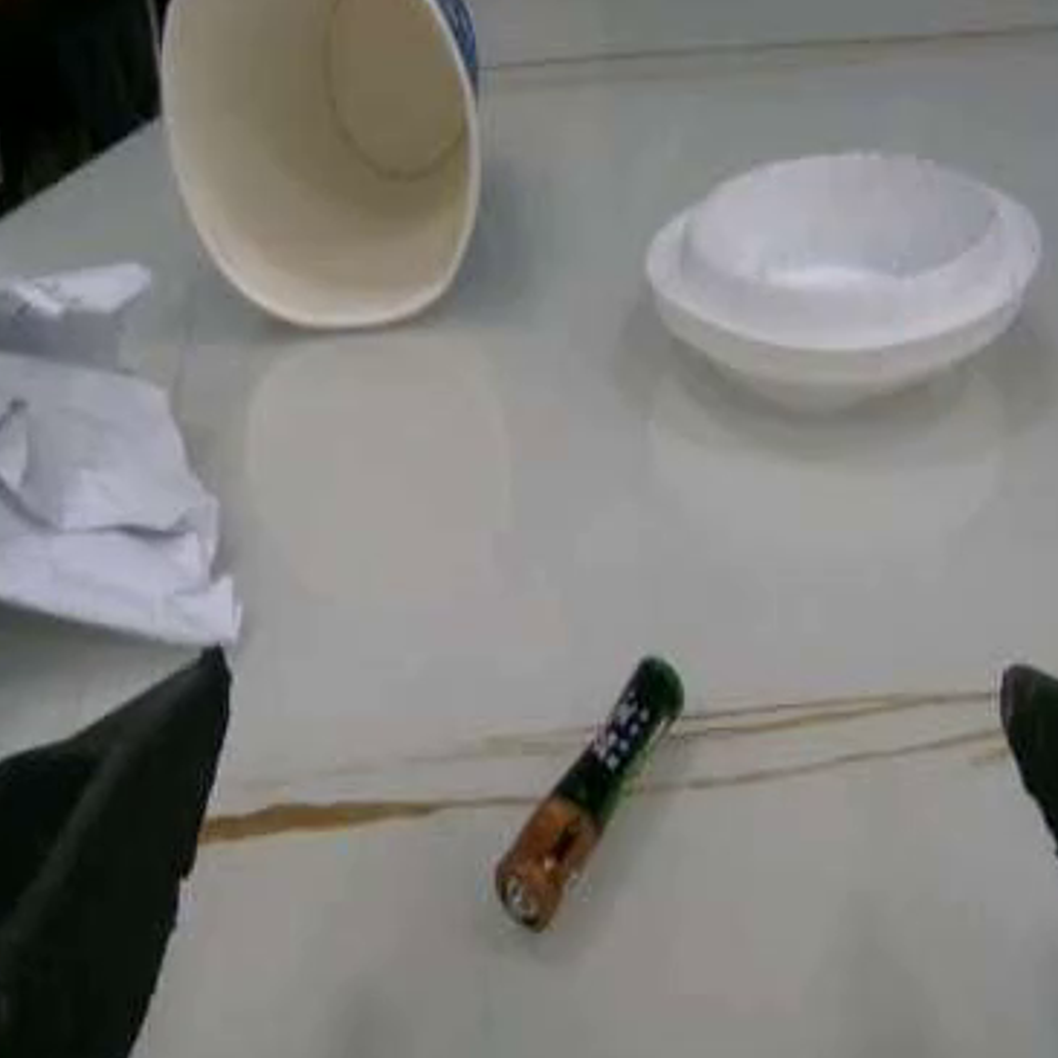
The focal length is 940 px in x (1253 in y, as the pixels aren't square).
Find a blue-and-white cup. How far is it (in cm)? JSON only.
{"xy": [334, 134], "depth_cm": 28.0}
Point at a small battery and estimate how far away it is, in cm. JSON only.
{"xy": [586, 795], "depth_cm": 14.8}
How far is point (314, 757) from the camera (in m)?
0.174
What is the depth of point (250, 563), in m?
0.215
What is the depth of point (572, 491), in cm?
21.7
